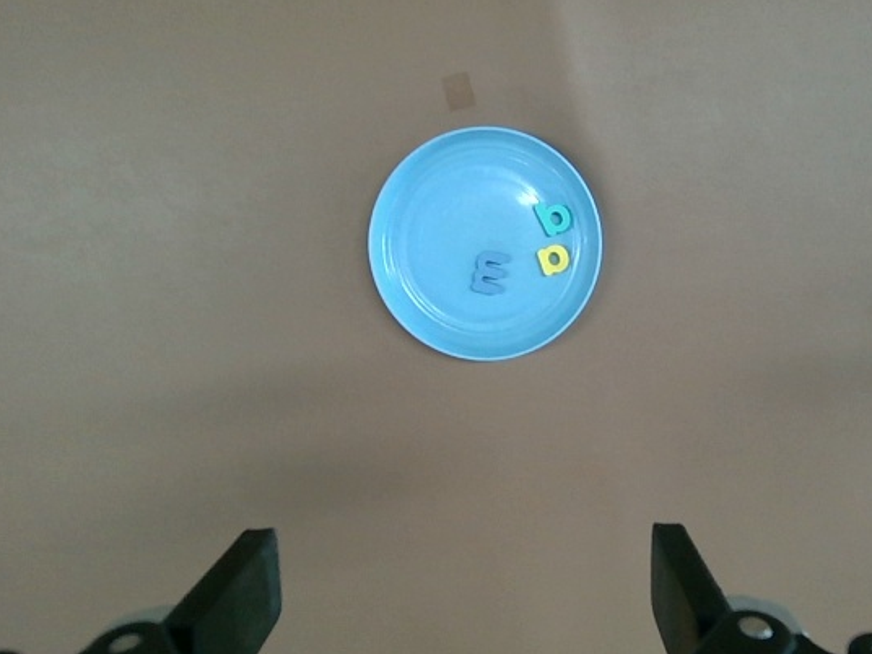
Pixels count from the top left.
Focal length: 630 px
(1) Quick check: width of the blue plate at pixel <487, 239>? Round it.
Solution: 20 cm.
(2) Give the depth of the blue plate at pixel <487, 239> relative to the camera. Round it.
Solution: 55 cm.
